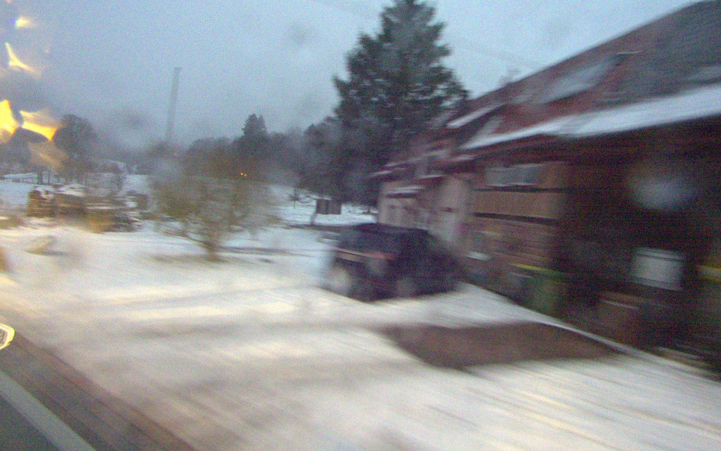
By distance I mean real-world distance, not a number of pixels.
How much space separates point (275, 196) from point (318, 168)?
64.3 feet

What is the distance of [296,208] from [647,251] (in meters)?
30.2

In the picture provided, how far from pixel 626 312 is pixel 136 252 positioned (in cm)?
1186

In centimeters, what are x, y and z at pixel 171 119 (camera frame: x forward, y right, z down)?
(1854, -956, -557)

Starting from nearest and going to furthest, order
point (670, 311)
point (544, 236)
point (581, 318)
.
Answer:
point (670, 311)
point (581, 318)
point (544, 236)

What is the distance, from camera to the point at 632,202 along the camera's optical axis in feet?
26.9

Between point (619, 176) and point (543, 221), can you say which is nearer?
point (619, 176)

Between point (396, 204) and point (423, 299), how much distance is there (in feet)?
40.9

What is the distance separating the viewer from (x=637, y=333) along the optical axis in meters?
7.76

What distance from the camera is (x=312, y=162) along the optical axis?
92.7 feet

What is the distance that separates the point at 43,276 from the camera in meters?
6.15

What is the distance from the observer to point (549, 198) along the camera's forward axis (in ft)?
34.2

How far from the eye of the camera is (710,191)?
6857 mm

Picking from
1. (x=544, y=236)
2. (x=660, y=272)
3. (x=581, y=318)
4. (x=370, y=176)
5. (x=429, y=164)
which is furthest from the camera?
(x=370, y=176)

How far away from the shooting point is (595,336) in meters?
7.58

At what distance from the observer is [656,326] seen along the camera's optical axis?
6.89 m

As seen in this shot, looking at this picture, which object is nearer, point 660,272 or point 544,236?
point 660,272

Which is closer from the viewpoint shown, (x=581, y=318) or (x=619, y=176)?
(x=619, y=176)

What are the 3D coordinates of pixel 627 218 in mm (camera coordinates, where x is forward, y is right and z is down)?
(8270, 5927, -358)

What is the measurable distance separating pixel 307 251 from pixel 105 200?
7.84m

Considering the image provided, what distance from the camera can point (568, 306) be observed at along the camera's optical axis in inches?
372

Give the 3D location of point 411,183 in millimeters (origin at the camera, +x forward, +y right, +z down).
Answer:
(18475, 2430, -2519)

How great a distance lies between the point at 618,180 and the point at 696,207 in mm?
1729
